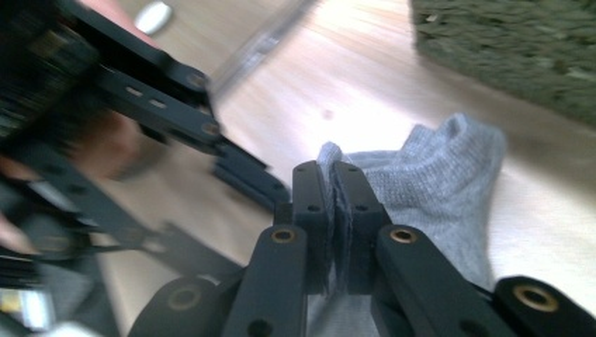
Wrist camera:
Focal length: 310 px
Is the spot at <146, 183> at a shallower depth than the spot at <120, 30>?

No.

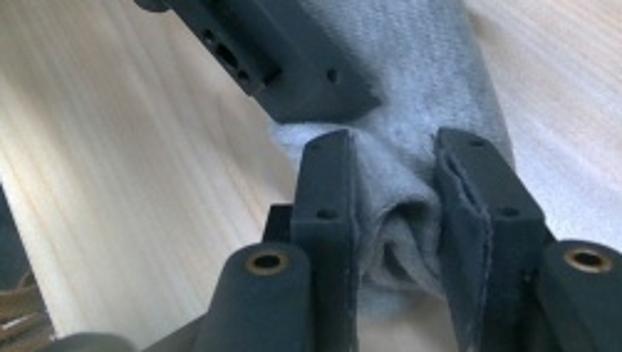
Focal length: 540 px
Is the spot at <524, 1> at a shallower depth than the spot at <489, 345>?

No.

